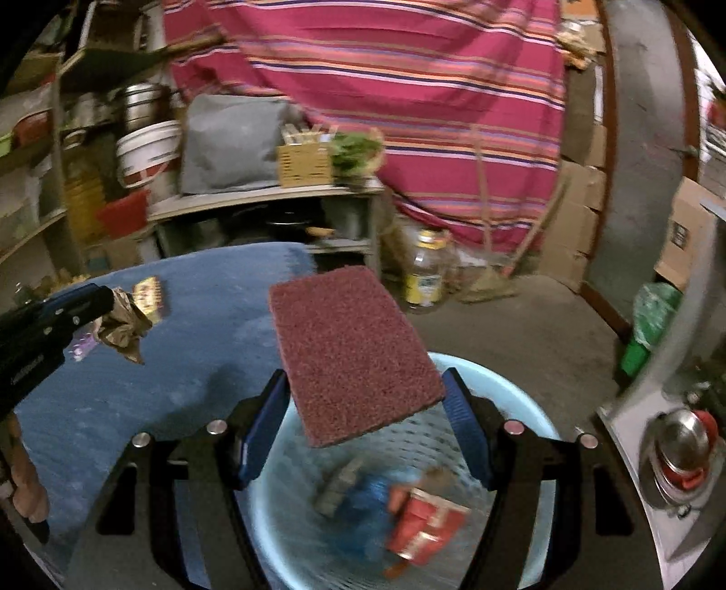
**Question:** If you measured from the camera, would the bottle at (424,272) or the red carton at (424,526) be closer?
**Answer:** the red carton

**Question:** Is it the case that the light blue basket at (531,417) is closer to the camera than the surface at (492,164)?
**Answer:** yes

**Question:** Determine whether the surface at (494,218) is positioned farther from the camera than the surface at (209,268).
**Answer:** yes

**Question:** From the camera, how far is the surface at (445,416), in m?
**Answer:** 0.289 m

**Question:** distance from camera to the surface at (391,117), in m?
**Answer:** 0.963 m

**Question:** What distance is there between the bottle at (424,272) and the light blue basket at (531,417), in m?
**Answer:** 0.910 m

